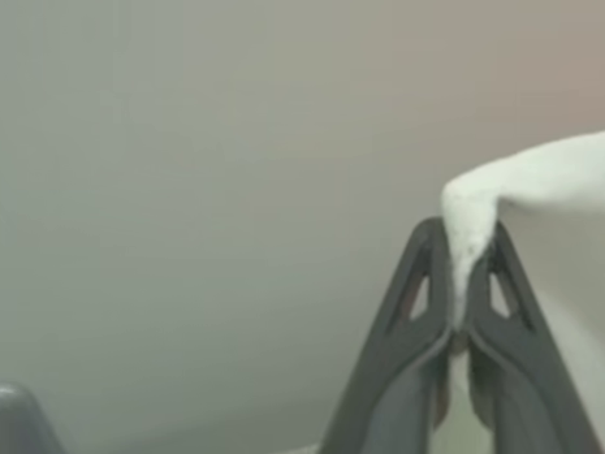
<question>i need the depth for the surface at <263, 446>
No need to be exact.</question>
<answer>Roughly 0.61 meters</answer>
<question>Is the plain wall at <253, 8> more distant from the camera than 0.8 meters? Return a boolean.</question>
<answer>False</answer>
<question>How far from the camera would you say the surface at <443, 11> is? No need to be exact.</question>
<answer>Roughly 0.39 meters</answer>
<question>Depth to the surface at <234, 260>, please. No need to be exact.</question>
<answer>Roughly 0.50 meters</answer>
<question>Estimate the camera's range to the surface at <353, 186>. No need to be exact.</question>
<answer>Roughly 0.46 meters</answer>
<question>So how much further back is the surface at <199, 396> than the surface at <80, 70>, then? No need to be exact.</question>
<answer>Roughly 0.16 meters</answer>
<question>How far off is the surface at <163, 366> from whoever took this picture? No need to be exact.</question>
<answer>Roughly 0.55 meters</answer>
